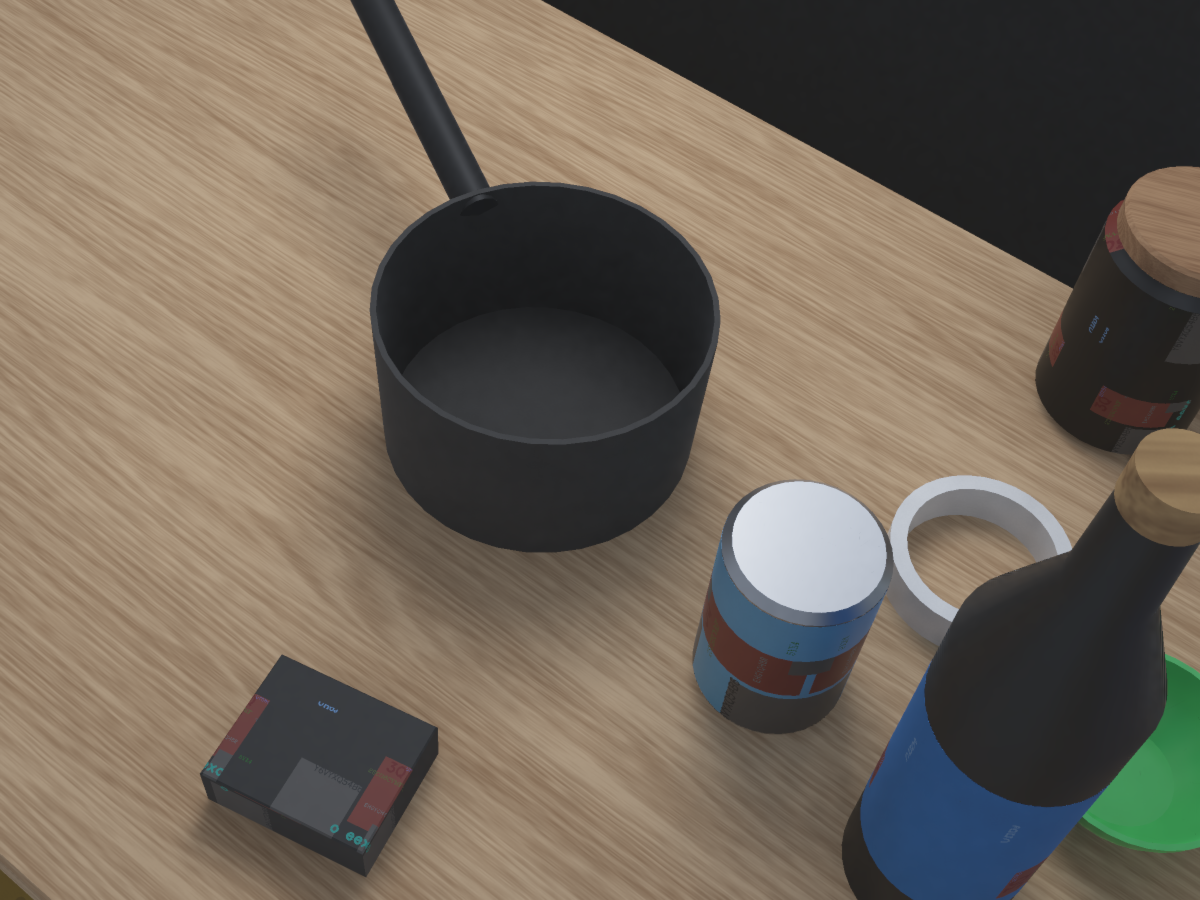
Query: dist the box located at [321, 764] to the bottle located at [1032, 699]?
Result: About 30.9 centimetres.
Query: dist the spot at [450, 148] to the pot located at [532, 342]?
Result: About 11.7 centimetres.
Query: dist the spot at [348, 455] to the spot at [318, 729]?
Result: About 17.2 centimetres.
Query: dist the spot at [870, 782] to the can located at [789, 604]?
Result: About 8.6 centimetres.
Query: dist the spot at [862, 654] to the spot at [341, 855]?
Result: About 26.6 centimetres.
